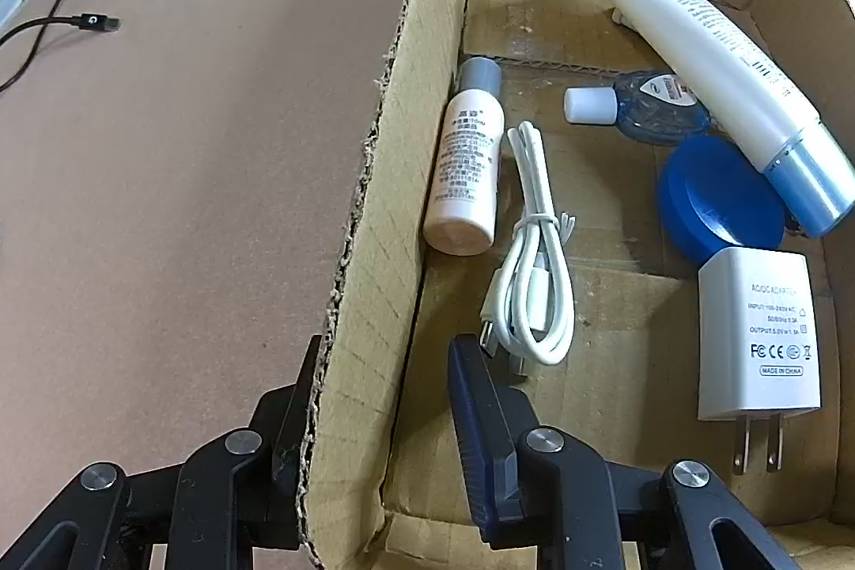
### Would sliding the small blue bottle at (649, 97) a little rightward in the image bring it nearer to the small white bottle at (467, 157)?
no

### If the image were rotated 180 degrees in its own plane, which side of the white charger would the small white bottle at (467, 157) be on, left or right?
right

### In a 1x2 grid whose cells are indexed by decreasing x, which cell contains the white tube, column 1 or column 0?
column 0

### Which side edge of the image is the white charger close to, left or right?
right

